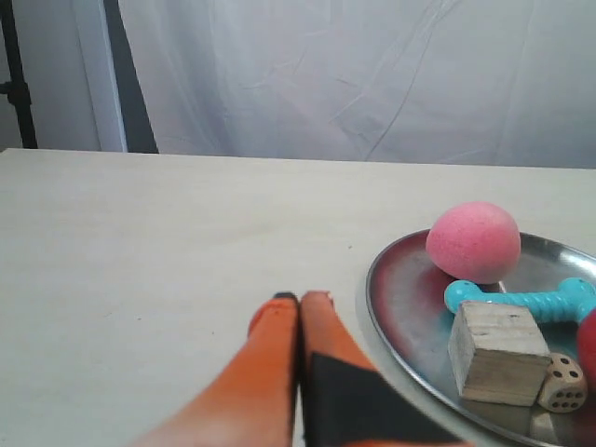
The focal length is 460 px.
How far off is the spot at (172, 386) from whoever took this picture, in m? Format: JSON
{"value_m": 0.330}
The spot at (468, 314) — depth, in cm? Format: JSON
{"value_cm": 33.5}
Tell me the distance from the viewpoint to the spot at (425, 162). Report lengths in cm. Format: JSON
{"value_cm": 87.6}
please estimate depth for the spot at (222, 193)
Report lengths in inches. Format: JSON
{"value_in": 23.5}
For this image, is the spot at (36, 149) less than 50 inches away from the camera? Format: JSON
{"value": true}
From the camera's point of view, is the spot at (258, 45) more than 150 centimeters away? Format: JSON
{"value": false}
